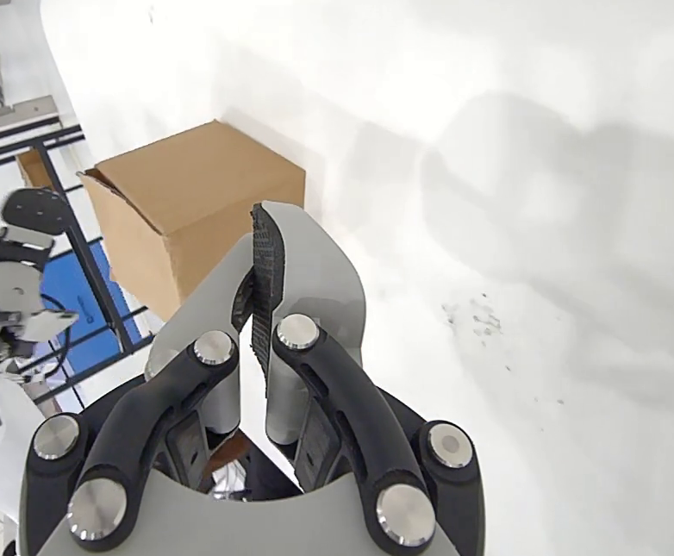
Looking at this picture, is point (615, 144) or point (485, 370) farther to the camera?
point (485, 370)

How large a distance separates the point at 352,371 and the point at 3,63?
222.61 inches

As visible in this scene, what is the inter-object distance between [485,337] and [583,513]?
0.08 metres

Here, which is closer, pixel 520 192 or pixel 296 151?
pixel 520 192

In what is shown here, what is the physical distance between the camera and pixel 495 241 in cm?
14.4

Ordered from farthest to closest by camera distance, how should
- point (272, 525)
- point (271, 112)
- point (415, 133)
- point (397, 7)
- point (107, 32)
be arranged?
point (107, 32), point (271, 112), point (415, 133), point (397, 7), point (272, 525)

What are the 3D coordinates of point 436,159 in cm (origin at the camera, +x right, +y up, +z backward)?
(3.3, 4.0, -14.4)

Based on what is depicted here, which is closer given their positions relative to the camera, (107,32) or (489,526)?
(489,526)

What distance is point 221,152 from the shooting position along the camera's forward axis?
0.21m

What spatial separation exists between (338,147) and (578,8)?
0.10 metres

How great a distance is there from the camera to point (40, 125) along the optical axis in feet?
10.41

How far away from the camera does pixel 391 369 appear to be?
22.9 centimetres

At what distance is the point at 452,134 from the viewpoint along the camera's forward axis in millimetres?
135

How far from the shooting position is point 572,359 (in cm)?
14.5

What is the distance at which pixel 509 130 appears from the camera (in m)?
0.12

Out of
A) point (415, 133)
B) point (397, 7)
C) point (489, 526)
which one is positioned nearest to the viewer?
point (397, 7)

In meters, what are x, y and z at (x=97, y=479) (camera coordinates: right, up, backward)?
(-0.035, -0.029, -0.057)

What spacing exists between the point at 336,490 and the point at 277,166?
16.5cm

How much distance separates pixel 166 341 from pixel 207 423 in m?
0.02

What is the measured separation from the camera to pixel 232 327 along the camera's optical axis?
97 mm

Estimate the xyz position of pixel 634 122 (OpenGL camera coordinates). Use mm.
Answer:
(69, 36, -99)

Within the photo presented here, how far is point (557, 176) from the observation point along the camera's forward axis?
0.12 metres

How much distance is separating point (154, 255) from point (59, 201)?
0.21 metres
